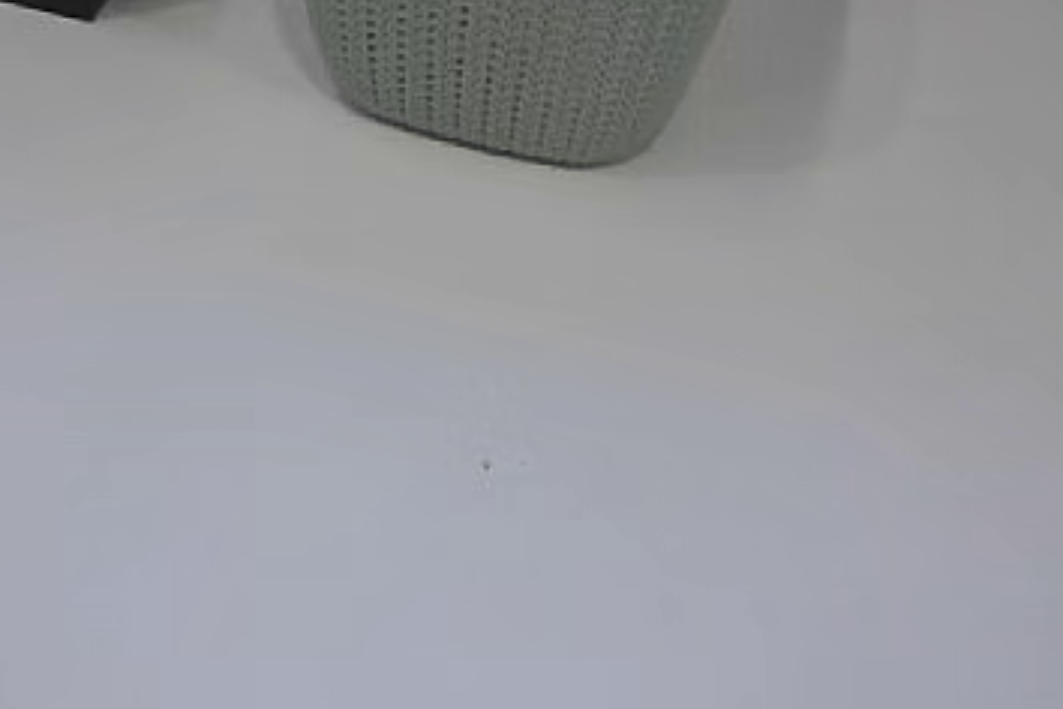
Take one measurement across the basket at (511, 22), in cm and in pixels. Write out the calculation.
Actual span ≈ 13.4 cm
Edges: (316, 28), (713, 28)
Span in pixels = 713 - 316 = 397 px
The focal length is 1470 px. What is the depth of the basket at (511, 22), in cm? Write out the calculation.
Depth = focal length * actual span / span in pixels = 1470 * 13.4 / 397 = 49.6 cm
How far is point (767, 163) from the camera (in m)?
0.53
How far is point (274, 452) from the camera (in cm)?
42.8
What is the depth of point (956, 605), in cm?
41.5
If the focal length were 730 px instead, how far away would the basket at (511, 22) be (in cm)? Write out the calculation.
Depth = focal length * actual span / span in pixels = 730 * 13.4 / 397 = 24.6 cm
